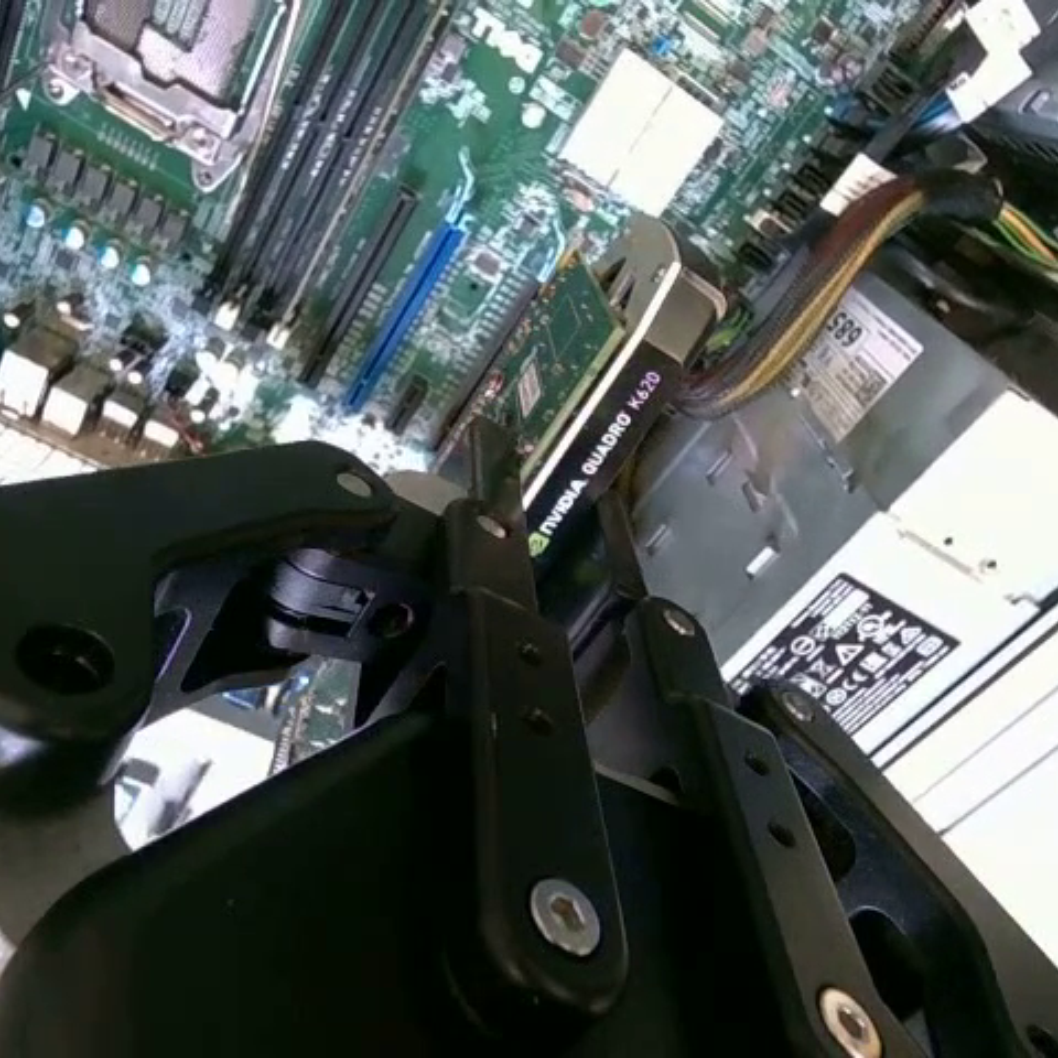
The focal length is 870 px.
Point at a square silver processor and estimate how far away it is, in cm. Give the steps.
Pixel: (186, 71)
Opposite edges: (49, 95), (274, 95)
Apparent size = 274 - 49 = 225 px
True size ≈ 8.1 cm
Depth = focal length * true size / apparent size = 870 * 8.1 / 225 = 31.3 cm
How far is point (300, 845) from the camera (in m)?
0.067
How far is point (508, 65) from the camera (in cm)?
30.6
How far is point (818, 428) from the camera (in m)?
0.282
